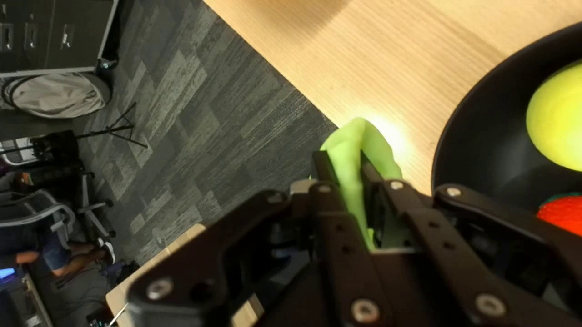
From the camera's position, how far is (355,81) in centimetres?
29.1

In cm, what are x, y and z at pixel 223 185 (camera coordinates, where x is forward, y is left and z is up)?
(192.7, 40.9, -15.2)

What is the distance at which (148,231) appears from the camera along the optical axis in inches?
109.93

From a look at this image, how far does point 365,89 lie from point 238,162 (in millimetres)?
1537

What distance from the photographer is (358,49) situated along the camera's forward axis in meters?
0.281

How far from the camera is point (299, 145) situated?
4.819 ft

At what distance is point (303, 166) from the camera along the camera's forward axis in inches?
58.47

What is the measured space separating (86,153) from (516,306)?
12.570 feet

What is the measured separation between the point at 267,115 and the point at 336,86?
4.166 feet

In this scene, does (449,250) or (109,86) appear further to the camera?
(109,86)

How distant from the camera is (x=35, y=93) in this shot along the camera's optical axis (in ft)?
7.237

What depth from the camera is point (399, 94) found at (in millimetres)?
270

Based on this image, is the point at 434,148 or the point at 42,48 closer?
the point at 434,148

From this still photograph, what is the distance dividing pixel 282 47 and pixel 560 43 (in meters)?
0.228

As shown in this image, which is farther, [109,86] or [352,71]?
[109,86]

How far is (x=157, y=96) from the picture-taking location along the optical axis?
7.051 feet

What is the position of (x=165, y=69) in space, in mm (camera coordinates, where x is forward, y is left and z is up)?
(2006, 778, 549)

